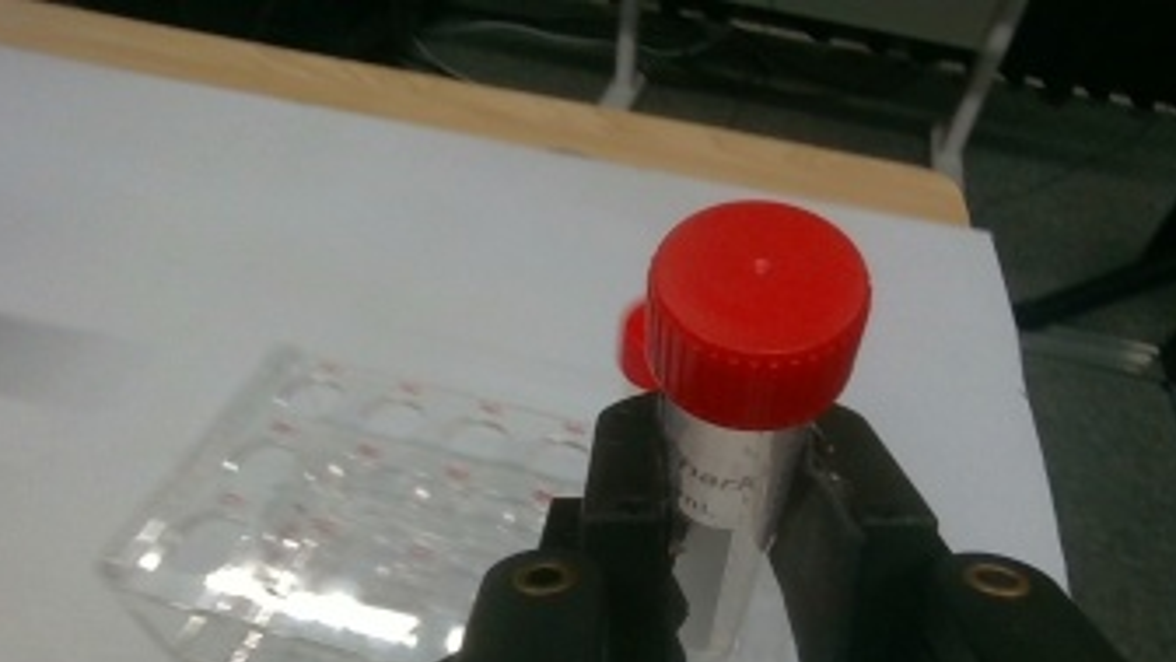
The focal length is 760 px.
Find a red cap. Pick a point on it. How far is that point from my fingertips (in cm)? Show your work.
Where the fingertips would meet: pixel (710, 463), depth ≈ 11.2 cm
Red cap: pixel (757, 288), depth ≈ 6.1 cm
Ahead = object depth − fingertip depth = 6.1 − 11.2 = -5.1 cm
Right of the fingertips ≈ 0.0 cm
Down from the fingertips ≈ -1.7 cm
Distance = √(ahead² + right² + down²) = √((-5.1)² + 0.0² + (-1.7)²) = 5.4 cm
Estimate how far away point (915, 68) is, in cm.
198.4
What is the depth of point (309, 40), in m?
1.448
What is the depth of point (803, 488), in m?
0.086
